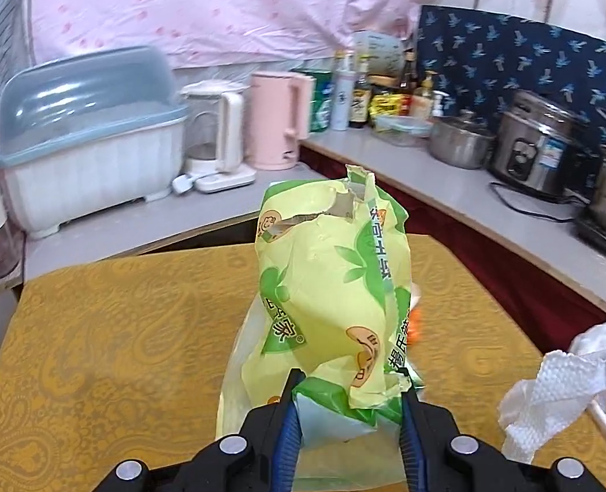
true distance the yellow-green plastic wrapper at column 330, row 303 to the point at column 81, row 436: 303 millimetres
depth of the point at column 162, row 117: 599 millimetres
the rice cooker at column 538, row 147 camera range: 723 millimetres
